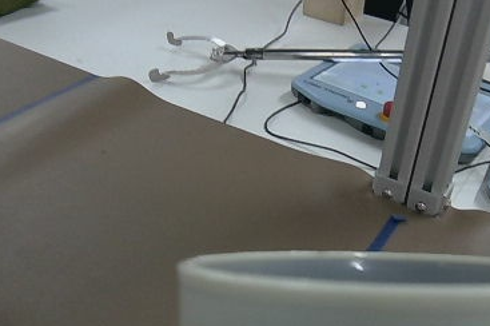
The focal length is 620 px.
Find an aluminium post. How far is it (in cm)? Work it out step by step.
Position in the image: (433, 43)
Edge pixels: (408, 27), (489, 50)
Apparent size = √((489 - 408)² + (50 - 27)²) = 84 px
Physical size ≈ 6.3 cm
Depth = focal length · physical size / apparent size = 620 · 6.3 / 84 = 46.5 cm
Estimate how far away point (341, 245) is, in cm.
51.4
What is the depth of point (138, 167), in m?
0.576
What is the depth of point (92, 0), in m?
1.180
